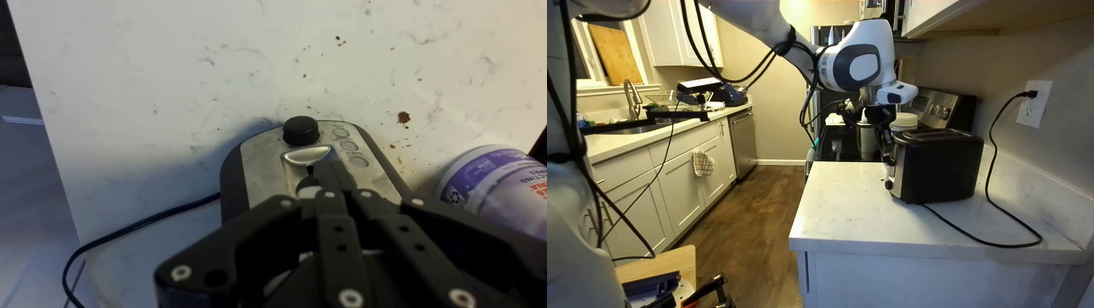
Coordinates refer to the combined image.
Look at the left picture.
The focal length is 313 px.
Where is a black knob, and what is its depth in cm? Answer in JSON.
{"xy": [301, 132], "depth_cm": 23.5}
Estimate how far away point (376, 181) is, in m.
0.208
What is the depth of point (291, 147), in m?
0.239
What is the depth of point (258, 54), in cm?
25.0
